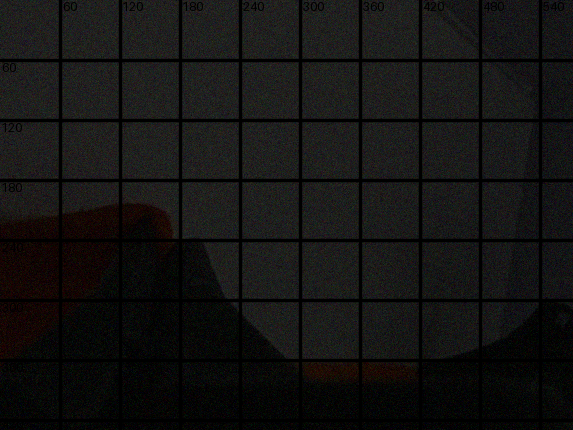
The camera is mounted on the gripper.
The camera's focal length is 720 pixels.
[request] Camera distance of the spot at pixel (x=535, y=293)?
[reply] It's about 81.3 centimetres away.
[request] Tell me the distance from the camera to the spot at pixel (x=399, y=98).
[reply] I'd estimate 49.8 centimetres.
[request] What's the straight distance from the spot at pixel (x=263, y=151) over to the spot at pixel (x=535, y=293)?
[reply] approx 53.6 centimetres
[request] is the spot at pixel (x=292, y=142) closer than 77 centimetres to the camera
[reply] Yes.
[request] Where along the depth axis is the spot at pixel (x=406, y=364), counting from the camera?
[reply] Maybe 57.5 centimetres.
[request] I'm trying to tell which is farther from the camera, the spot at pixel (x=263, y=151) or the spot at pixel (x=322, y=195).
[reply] The spot at pixel (x=322, y=195) is deeper.
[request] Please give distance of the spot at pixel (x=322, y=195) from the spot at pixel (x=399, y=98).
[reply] Approximately 11.4 centimetres.
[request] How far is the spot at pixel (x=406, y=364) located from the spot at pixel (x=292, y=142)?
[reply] Close to 25.6 centimetres.
